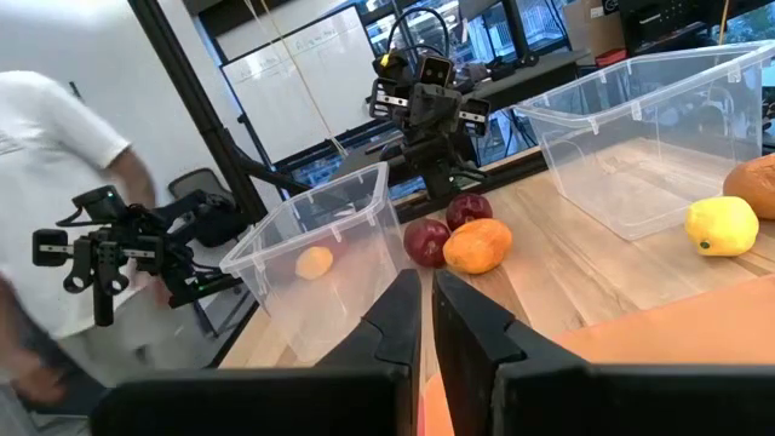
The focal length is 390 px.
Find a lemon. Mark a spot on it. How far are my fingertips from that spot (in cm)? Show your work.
Where the fingertips would meet: at (433, 285), depth ~ 10.9 cm
Lemon: at (722, 222), depth ~ 33.3 cm
Forward = object depth - fingertip depth = 33.3 - 10.9 = 22.4 cm
Right of the fingertips ~ 26.9 cm
Down from the fingertips ~ -1.6 cm
Total distance = sqrt(forward**2 + right**2 + down**2) = sqrt(22.4**2 + 26.9**2 + (-1.6)**2) = 35.0 cm
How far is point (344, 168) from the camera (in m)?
1.316
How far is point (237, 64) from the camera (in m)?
3.247
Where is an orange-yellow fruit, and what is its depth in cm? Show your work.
Location: (477, 246)
Opposite edges: (456, 268), (501, 223)
Size in the image = sqrt((501 - 456)**2 + (268 - 223)**2) = 64 px
Real size ~ 7.8 cm
Depth = focal length * real size / size in the image = 390 * 7.8 / 64 = 47.5 cm
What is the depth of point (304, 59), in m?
3.211
